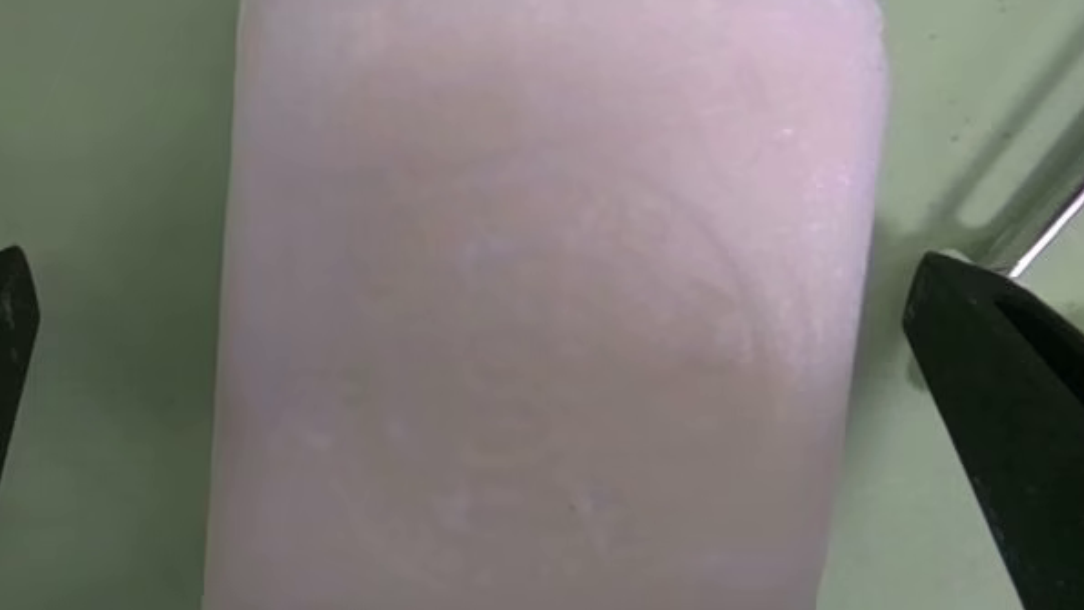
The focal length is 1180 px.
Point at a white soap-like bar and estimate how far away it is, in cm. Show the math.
Position in the image: (534, 346)
Edge pixels: (220, 333), (851, 376)
Size in pixels = √((851 - 220)² + (376 - 333)²) = 632 px
True size ≈ 6.0 cm
Depth = focal length × true size / size in pixels = 1180 × 6.0 / 632 = 11.2 cm
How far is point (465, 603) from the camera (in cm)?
11.3
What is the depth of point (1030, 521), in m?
0.10
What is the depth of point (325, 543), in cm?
11.2
